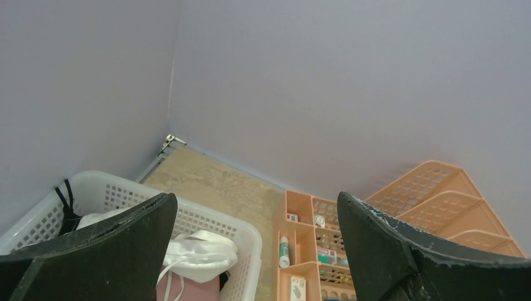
<question>Does the white basket near (x=106, y=192) lie closer than 78 centimetres to the tips of the claw? True or false?</question>
<answer>True.</answer>
